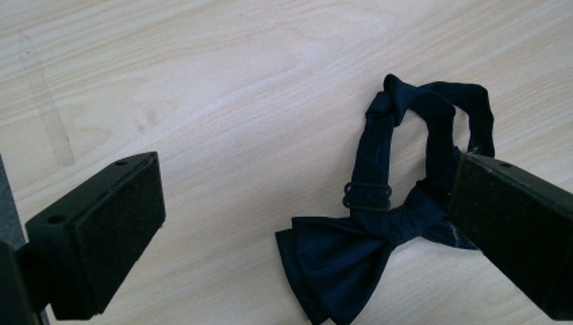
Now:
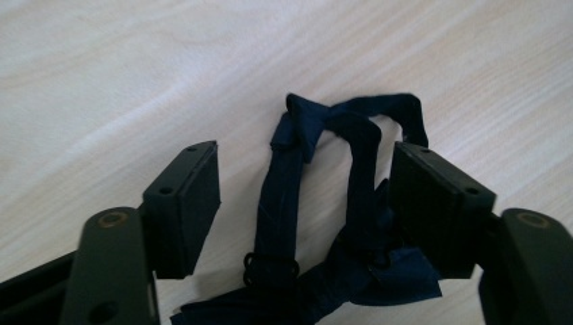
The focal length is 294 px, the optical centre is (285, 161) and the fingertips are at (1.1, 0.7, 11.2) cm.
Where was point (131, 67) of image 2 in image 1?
[270, 49]
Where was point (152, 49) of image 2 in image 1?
[286, 39]
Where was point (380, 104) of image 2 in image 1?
[455, 91]
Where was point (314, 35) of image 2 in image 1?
[404, 42]
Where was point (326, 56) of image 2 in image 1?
[412, 57]
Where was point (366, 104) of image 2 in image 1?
[446, 89]
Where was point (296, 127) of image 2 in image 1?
[393, 98]
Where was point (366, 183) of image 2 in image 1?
[445, 144]
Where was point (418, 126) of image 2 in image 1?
[483, 113]
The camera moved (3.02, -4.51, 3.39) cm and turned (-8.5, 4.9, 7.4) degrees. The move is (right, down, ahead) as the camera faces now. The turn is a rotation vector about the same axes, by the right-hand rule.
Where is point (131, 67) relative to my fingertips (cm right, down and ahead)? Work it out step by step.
Same point in image 1: (270, 49)
Lens distortion: small
Corrected for the turn = (270, 49) rotated by (8.5, -4.9, -7.4) degrees = (224, -1)
Shift in x = 224 - 131 = 93 px
Pixels from centre = 224 - 285 = -61 px
Depth = (focal length * move right - pixels from centre * move ahead) / shift = (294 * 3.02 - (-61) * 3.39) / 93 = (887.88 - (-206.79)) / 93 = 1094.67 / 93 = 11.8 cm
Right of the camera = (x - centre x) * depth / focal length = (131 - 285) * 11.8 / 294 = -6.2 cm
Down from the camera = (y - centre y) * depth / focal length = (67 - 161) * 11.8 / 294 = -3.8 cm
Offset = (right, down, depth) - fingertips = (-6.2, -3.8, 11.8) - (1.1, 0.7, 11.2) = (-7.3, -4.5, 0.6) cm
Between the fingers? no
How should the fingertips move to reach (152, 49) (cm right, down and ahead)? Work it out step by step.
Same point in image 1: (286, 39)
Lens distortion: small
Corrected for the turn = (286, 39) rotated by (8.5, -4.9, -7.4) degrees = (240, -14)
Shift in x = 240 - 152 = 88 px
Pixels from centre = 240 - 285 = -45 px
Depth = (focal length * move right - pixels from centre * move ahead) / shift = (294 * 3.02 - (-45) * 3.39) / 88 = (887.88 - (-152.55)) / 88 = 1040.43 / 88 = 11.8 cm
Right of the camera = (x - centre x) * depth / focal length = (152 - 285) * 11.8 / 294 = -5.3 cm
Down from the camera = (y - centre y) * depth / focal length = (49 - 161) * 11.8 / 294 = -4.5 cm
Offset = (right, down, depth) - fingertips = (-5.3, -4.5, 11.8) - (1.1, 0.7, 11.2) = (-6.4, -5.2, 0.6) cm
Between the fingers? no
